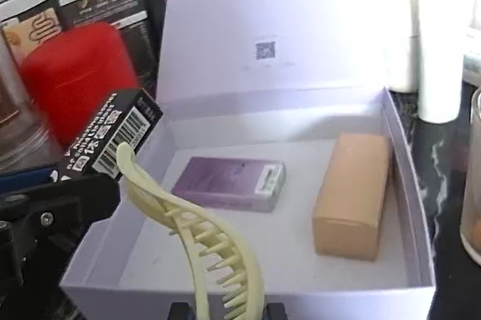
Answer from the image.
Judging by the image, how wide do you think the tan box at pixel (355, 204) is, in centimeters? 4.5
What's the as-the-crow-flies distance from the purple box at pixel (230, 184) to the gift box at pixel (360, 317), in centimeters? 17.1
